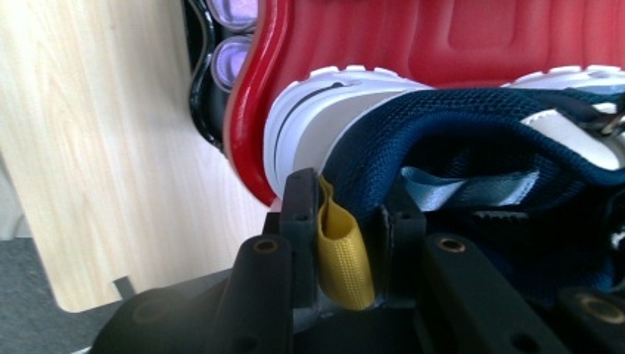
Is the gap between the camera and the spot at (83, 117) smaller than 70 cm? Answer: Yes.
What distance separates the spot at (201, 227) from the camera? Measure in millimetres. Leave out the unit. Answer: 526
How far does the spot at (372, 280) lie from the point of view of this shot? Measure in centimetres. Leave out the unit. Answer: 8.3
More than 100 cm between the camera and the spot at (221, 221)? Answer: No.
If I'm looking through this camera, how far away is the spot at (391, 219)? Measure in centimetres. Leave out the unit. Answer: 7.9
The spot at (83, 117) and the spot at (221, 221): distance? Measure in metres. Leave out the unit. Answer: 0.246
